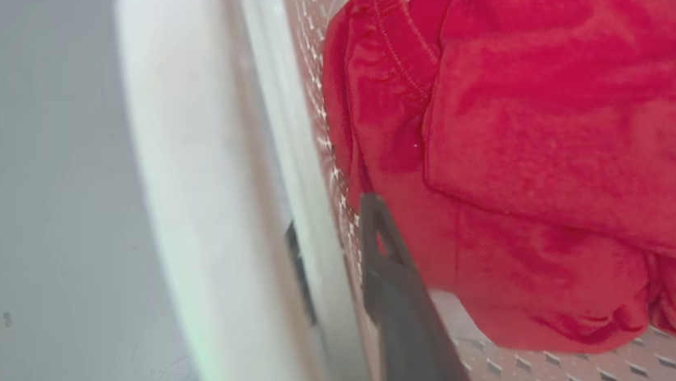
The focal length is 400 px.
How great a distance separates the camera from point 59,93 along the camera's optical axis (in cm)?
38.2

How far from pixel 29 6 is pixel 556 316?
518 millimetres

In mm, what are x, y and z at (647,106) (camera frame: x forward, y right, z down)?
(159, 130, -35)

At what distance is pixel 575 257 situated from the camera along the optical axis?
0.553 ft

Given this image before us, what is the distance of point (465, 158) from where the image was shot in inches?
6.93

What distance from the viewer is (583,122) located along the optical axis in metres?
0.165

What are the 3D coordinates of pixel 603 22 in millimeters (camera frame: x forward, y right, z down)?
(171, 120, -76)

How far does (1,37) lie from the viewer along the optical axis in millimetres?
393

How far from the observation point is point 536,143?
0.168m

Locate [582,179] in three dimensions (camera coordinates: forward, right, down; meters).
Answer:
(0.161, 0.102, -0.005)

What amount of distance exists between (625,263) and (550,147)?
0.058 metres

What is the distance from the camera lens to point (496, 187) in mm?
172

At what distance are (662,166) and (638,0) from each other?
81mm

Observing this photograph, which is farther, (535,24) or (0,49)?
(0,49)

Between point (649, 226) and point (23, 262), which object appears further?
point (23, 262)

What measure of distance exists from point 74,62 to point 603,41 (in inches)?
16.92

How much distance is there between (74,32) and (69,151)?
4.54 inches

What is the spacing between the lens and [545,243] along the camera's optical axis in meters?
0.174

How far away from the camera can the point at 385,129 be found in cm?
18.6

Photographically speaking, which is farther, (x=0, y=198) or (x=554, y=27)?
(x=0, y=198)

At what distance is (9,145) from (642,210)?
0.497 meters
